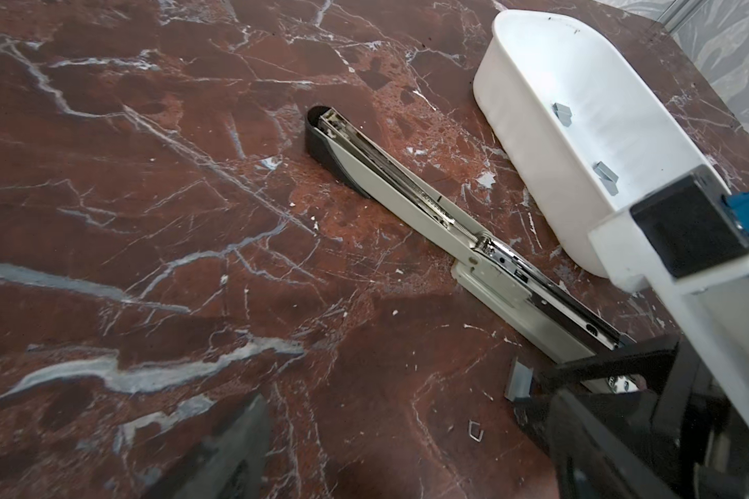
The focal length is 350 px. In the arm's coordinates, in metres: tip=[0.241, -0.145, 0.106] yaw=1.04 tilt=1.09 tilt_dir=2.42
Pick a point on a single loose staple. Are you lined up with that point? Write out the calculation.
Single loose staple: pixel (476, 430)
Going straight down, the gripper lands at: (334, 436)
Error right in the image ~ 0.080 m
Error up in the image ~ 0.003 m
Image right, in the arm's axes = (cos(yaw), sin(yaw)) = (cos(1.04), sin(1.04)) = (0.506, 0.862)
Image up, in the arm's axes = (-sin(yaw), cos(yaw)) = (-0.862, 0.506)
Move = error right * image right + error up * image up = 0.080 * (0.506, 0.862) + 0.003 * (-0.862, 0.506) = (0.038, 0.070) m
Target = tip + move = (0.241, -0.145) + (0.038, 0.070) = (0.279, -0.075) m
Distance to move = sqrt(0.038**2 + 0.070**2) = 0.080 m
Lined up (within 0.02 m)? 0.080 >= 0.02, so no
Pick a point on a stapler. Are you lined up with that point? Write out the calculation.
Stapler: pixel (428, 207)
Going straight down, the gripper lands at: (334, 436)
Error right in the image ~ 0.043 m
Error up in the image ~ 0.120 m
Image right, in the arm's axes = (cos(yaw), sin(yaw)) = (cos(1.04), sin(1.04)) = (0.506, 0.862)
Image up, in the arm's axes = (-sin(yaw), cos(yaw)) = (-0.862, 0.506)
Move = error right * image right + error up * image up = 0.043 * (0.506, 0.862) + 0.120 * (-0.862, 0.506) = (-0.082, 0.098) m
Target = tip + move = (0.241, -0.145) + (-0.082, 0.098) = (0.159, -0.047) m
Distance to move = sqrt((-0.082)**2 + 0.098**2) = 0.128 m
Lined up (within 0.02 m)? 0.128 >= 0.02, so no
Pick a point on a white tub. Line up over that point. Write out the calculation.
White tub: pixel (513, 84)
Going straight down, the gripper lands at: (334, 436)
Error right in the image ~ 0.111 m
Error up in the image ~ 0.230 m
Image right, in the arm's axes = (cos(yaw), sin(yaw)) = (cos(1.04), sin(1.04)) = (0.506, 0.862)
Image up, in the arm's axes = (-sin(yaw), cos(yaw)) = (-0.862, 0.506)
Move = error right * image right + error up * image up = 0.111 * (0.506, 0.862) + 0.230 * (-0.862, 0.506) = (-0.142, 0.212) m
Target = tip + move = (0.241, -0.145) + (-0.142, 0.212) = (0.099, 0.067) m
Distance to move = sqrt((-0.142)**2 + 0.212**2) = 0.255 m
Lined up already (within 0.02 m)? 0.255 >= 0.02, so no
